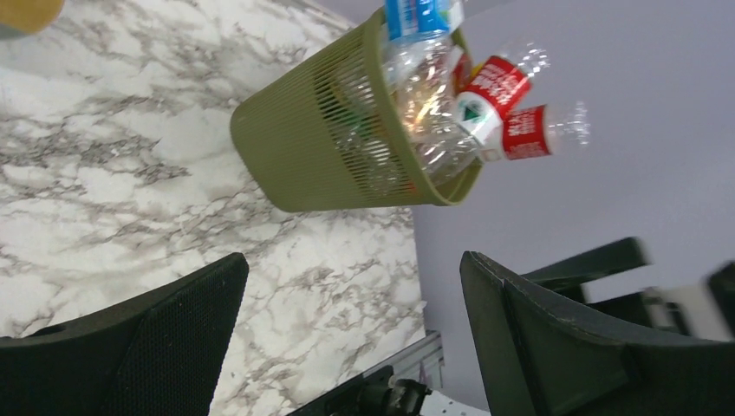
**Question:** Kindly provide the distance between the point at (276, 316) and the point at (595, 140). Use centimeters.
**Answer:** 68.0

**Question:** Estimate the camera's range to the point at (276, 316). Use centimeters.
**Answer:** 59.4

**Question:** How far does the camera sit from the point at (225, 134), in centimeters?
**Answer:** 55.9

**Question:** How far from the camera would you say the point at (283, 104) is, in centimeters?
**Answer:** 47.4

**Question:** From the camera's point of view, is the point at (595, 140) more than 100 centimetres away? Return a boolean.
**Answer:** False

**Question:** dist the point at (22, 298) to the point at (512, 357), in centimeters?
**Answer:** 46.5

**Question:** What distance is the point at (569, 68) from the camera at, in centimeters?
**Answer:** 75.8

